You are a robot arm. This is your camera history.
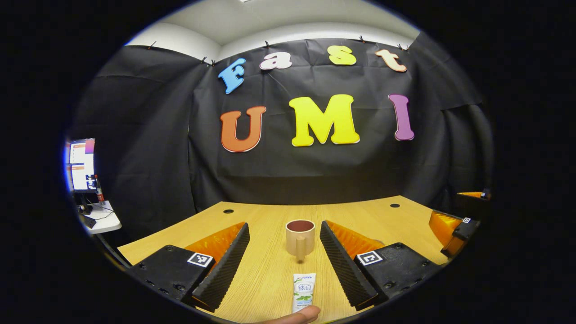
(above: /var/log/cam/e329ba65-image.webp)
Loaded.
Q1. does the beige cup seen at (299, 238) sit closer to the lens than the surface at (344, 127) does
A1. Yes.

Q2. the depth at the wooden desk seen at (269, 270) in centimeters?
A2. About 24cm.

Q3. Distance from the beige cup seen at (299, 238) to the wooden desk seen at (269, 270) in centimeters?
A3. About 12cm.

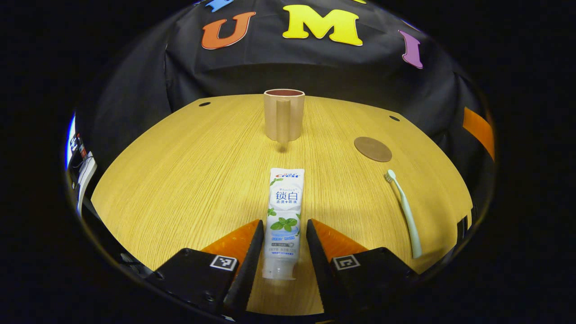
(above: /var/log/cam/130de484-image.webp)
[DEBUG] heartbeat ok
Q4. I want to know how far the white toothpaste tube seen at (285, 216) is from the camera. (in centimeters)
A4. About 14cm.

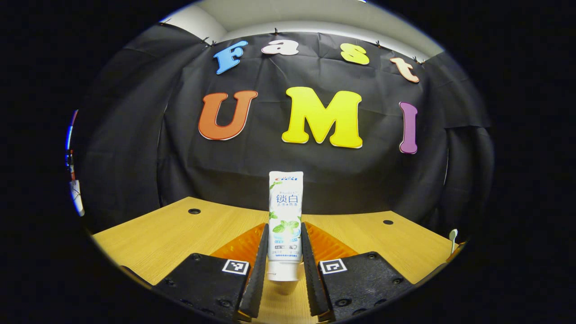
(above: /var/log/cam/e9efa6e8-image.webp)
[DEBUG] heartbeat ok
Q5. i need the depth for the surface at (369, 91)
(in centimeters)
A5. About 53cm.

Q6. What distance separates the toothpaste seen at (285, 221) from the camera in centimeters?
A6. About 12cm.

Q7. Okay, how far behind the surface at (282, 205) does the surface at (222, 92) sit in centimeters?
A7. About 46cm.

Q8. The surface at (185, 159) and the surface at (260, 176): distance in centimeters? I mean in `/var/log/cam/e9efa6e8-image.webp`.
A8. About 40cm.

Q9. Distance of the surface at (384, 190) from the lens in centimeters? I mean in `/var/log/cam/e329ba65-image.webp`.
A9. About 64cm.

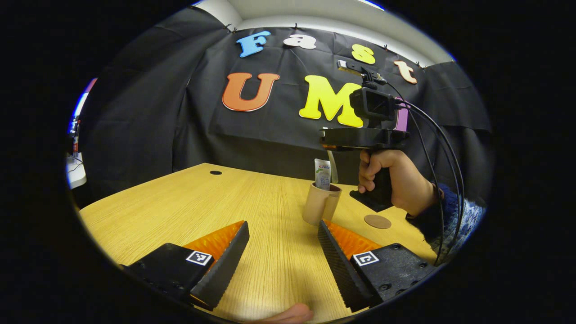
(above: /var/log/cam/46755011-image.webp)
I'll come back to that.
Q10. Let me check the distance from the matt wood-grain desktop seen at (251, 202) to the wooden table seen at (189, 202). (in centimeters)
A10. About 16cm.

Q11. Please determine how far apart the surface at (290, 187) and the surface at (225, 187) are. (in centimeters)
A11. About 24cm.

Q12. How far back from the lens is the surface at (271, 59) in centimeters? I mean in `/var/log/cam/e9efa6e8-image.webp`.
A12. About 58cm.

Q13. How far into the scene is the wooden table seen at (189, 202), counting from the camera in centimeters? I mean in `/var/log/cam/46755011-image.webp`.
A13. About 27cm.

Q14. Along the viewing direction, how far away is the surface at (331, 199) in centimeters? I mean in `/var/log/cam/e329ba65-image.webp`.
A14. About 69cm.

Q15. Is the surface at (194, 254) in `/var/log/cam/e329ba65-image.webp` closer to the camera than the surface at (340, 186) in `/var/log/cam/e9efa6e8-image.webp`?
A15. Yes.

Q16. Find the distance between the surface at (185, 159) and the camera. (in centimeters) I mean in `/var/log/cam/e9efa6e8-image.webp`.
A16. About 59cm.

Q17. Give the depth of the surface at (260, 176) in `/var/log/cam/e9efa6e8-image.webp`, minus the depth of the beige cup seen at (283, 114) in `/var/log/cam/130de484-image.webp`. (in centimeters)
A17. 38cm.

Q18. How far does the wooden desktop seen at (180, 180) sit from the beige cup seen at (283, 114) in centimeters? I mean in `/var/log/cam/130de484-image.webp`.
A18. About 20cm.

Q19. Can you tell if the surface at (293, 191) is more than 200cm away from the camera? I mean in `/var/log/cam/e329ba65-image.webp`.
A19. No.

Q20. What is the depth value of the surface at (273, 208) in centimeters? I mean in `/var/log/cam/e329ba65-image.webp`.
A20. About 66cm.

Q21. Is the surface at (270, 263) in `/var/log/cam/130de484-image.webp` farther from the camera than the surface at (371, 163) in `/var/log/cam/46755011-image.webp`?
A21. No.

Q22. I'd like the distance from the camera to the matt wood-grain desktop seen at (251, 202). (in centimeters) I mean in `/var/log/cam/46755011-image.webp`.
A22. About 35cm.

